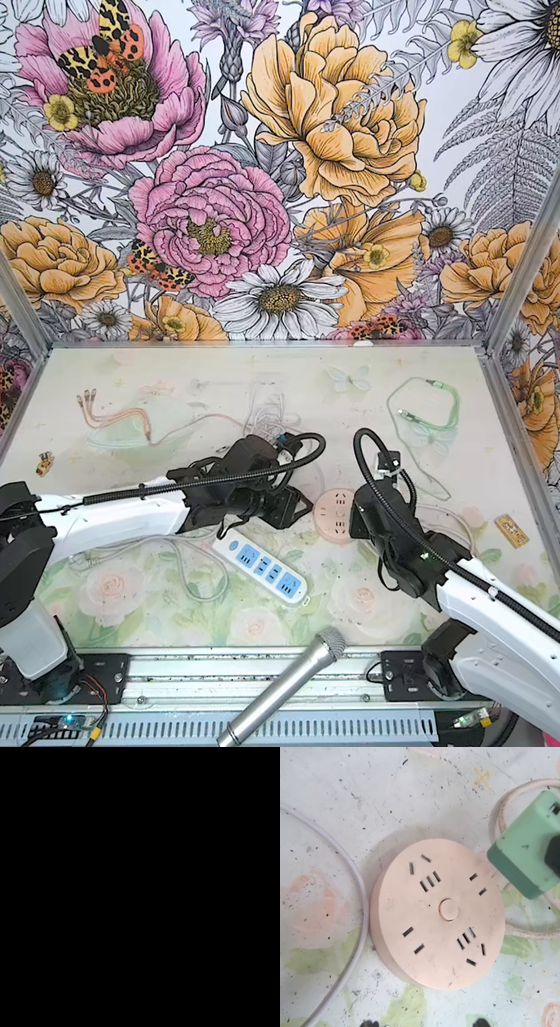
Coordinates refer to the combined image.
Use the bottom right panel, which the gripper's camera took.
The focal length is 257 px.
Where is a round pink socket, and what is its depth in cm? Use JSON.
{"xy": [437, 914], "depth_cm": 17.6}
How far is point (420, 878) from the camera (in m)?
0.18
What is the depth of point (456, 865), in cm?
19.1
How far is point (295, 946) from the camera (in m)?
0.16
